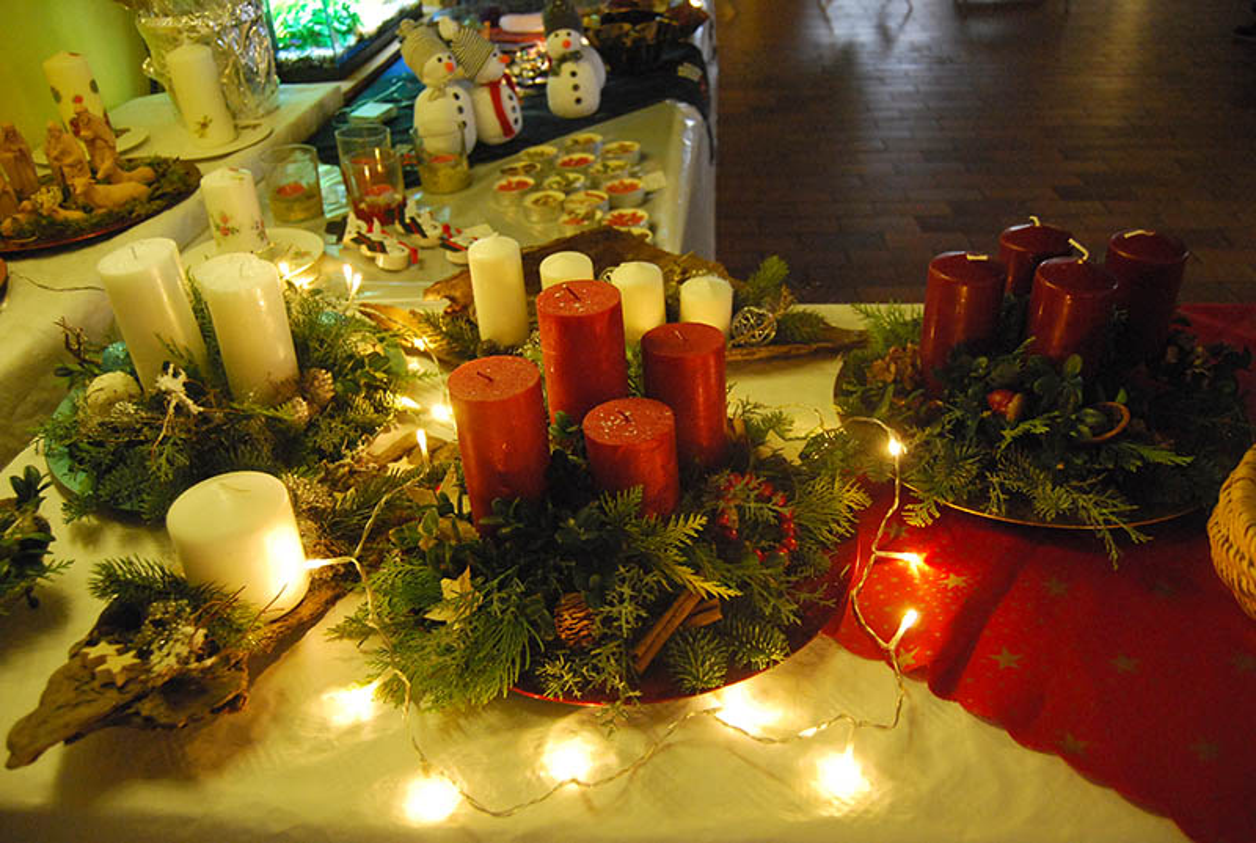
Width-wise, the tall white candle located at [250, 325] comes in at six centimetres.
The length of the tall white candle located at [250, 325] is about thirteen centimetres.
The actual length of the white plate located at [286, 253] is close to sixteen centimetres.
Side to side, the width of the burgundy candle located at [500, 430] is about six centimetres.
